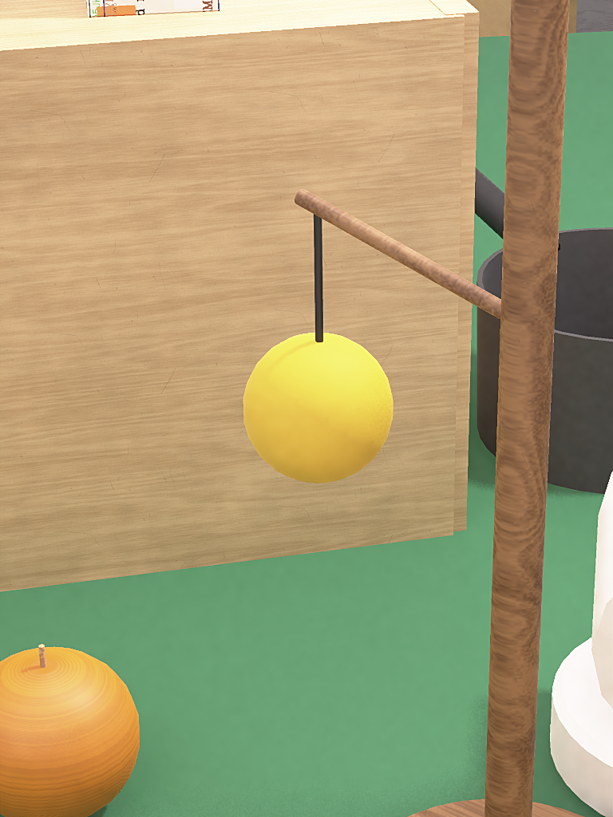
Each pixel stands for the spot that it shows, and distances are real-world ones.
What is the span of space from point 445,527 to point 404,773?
210 mm

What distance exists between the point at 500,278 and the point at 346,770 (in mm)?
397

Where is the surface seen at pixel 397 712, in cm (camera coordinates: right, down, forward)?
(4.3, 14.2, 90.4)

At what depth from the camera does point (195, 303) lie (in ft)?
3.139

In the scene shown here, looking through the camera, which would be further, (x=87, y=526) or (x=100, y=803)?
(x=87, y=526)

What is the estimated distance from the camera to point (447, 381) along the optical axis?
1.007 m

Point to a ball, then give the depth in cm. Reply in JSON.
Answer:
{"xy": [318, 408], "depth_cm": 70.4}

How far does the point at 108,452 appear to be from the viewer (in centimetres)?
98.2

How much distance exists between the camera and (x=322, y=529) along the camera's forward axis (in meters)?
1.030

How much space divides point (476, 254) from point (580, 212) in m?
0.119

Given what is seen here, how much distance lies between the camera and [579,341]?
104.9cm

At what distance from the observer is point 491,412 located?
1.121m

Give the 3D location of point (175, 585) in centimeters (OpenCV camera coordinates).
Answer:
(-6.8, 9.2, 100.7)

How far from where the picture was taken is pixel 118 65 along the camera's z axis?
89.6 cm

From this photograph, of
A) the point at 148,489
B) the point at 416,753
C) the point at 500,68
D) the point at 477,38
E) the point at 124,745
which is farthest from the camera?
the point at 500,68

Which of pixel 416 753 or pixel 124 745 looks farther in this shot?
pixel 416 753

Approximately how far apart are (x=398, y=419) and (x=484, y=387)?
129 millimetres

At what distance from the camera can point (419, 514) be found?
1038 millimetres
